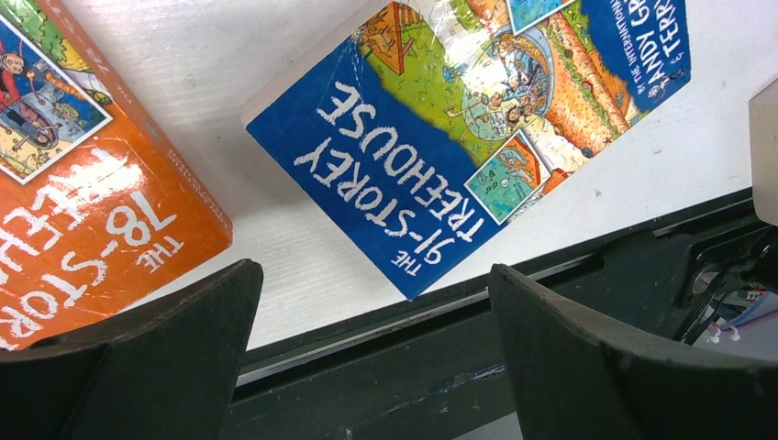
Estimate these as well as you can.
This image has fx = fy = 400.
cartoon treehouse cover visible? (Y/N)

Y.

